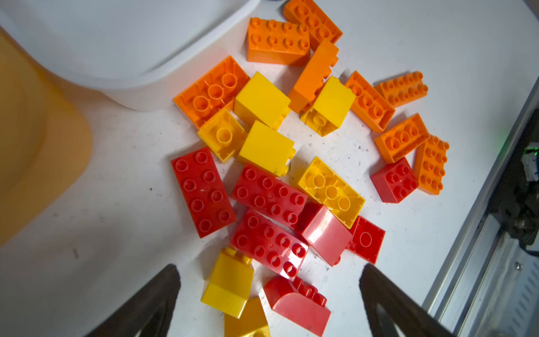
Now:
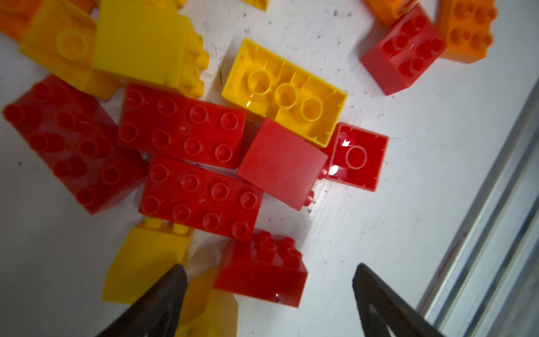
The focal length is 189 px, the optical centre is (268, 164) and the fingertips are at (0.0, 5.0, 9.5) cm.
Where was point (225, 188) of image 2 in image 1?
[289, 241]
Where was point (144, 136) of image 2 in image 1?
[250, 197]
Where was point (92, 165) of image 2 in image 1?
[215, 207]
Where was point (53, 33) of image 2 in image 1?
[216, 127]
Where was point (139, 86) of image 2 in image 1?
[255, 167]
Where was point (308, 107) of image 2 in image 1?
[342, 201]
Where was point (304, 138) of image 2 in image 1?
[340, 220]
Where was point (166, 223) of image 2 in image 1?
[238, 255]
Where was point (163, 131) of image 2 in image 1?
[262, 197]
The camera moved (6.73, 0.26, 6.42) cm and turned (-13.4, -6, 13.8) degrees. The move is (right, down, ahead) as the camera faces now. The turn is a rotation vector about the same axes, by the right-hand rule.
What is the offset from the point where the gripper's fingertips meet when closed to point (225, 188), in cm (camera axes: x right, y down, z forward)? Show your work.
In image 1: (289, 241)
Lens distortion: small
With the camera's turn undone = (289, 241) rotated by (13.4, 6, -13.8) degrees = (319, 185)
Shift in x = 319 - 225 = 94 px
Pixels from centre = 319 - 268 = 51 px
Depth = (focal length * move right - pixels from centre * move ahead) / shift = (189 * 6.73 - 51 * 6.42) / 94 = (1271.97 - 327.42) / 94 = 944.55 / 94 = 10.0 cm
Right of the camera = (x - centre x) * depth / focal length = (225 - 268) * 10.0 / 189 = -2.3 cm
Down from the camera = (y - centre y) * depth / focal length = (188 - 164) * 10.0 / 189 = 1.3 cm
From the fingertips = (right, down, depth) - fingertips = (-2.3, 1.3, 10.0) - (0.0, 5.0, 9.5) = (-2.3, -3.7, 0.5) cm
Is that point where the fingertips would close? no
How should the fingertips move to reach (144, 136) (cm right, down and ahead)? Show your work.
In image 1: (250, 197)
Lens distortion: small
With the camera's turn undone = (250, 197) rotated by (13.4, 6, -13.8) degrees = (273, 154)
Shift in x = 273 - 144 = 129 px
Pixels from centre = 273 - 268 = 5 px
Depth = (focal length * move right - pixels from centre * move ahead) / shift = (189 * 6.73 - 5 * 6.42) / 129 = (1271.97 - 32.1) / 129 = 1239.87 / 129 = 9.6 cm
Right of the camera = (x - centre x) * depth / focal length = (144 - 268) * 9.6 / 189 = -6.3 cm
Down from the camera = (y - centre y) * depth / focal length = (136 - 164) * 9.6 / 189 = -1.4 cm
From the fingertips = (right, down, depth) - fingertips = (-6.3, -1.4, 9.6) - (0.0, 5.0, 9.5) = (-6.3, -6.4, 0.1) cm
Is that point where the fingertips would close? no
